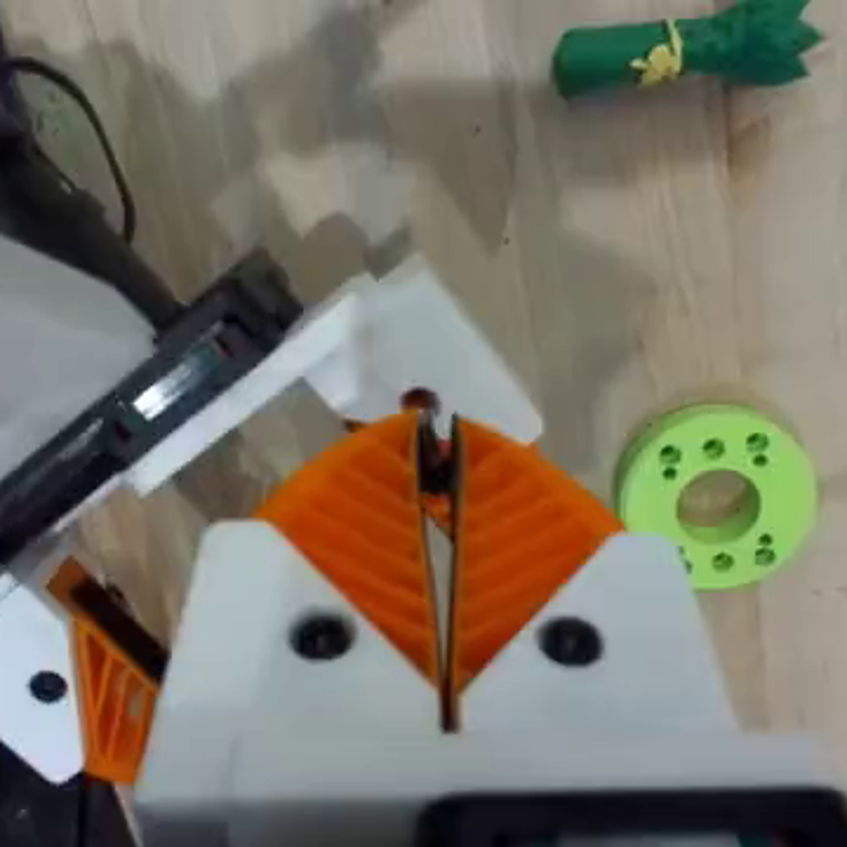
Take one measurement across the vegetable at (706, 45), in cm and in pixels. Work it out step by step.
True size ~ 10.1 cm
Edges: (555, 55), (822, 39)
Apparent size = sqrt((822 - 555)**2 + (55 - 39)**2) = 267 px
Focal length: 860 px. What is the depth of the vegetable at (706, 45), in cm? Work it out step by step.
Distance from the camera = focal length * true size / apparent size = 860 * 10.1 / 267 = 32.5 cm
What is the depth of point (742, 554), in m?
0.40
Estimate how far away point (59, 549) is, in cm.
24.5
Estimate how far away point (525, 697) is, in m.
0.12
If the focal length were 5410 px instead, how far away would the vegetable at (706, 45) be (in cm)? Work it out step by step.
Distance from the camera = focal length * true size / apparent size = 5410 * 10.1 / 267 = 204.6 cm
